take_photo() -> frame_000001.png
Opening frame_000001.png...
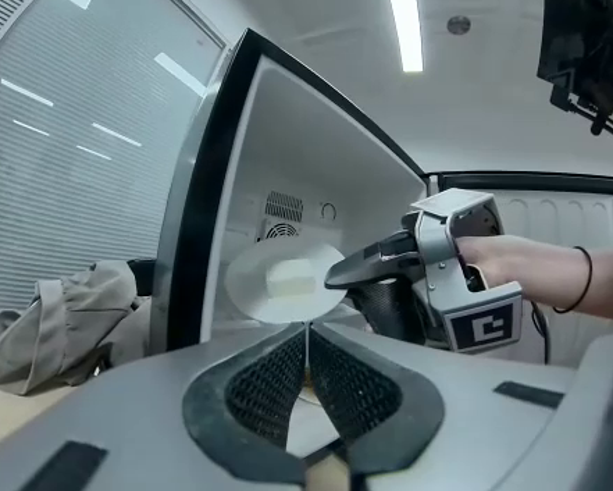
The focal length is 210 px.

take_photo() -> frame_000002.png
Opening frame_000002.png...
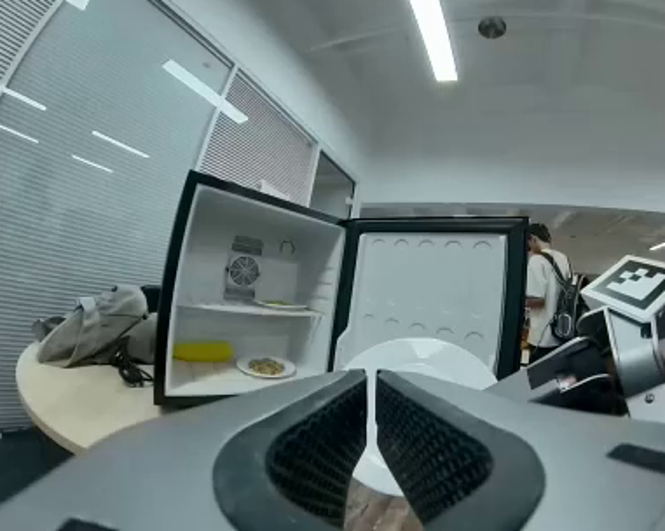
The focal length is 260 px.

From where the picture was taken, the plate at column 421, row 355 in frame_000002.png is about 23cm away.
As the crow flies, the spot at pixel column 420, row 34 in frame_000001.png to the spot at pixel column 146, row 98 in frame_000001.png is 210cm.
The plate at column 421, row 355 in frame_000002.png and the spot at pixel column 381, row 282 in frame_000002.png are 37cm apart.
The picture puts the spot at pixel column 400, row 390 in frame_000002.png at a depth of 9cm.
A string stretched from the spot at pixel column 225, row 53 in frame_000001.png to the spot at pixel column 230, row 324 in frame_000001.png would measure 181cm.
